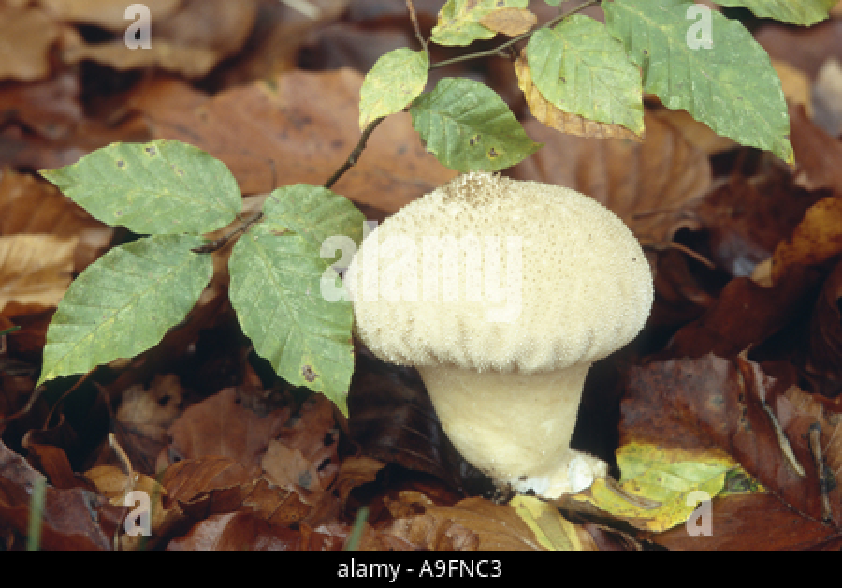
Q1. the depth at the green leaf cluster at (184, 272)?
A1. 0.268 m

Q2. Report the depth value at the green beech leaf at (298, 287).
A2. 0.263 m

Q3. In this photo, does the puffball mushroom at (504, 315) lie less than 0.2 m from the point the shot was taken from? (yes/no)
A3. no

Q4. What depth does the camera see the spot at pixel (444, 343) at?
A4. 0.262 m

Q5. In three-dimensional space, how far apart are the green beech leaf at (298, 287) and the green leaf cluster at (184, 272)?
A5. 0.030 m

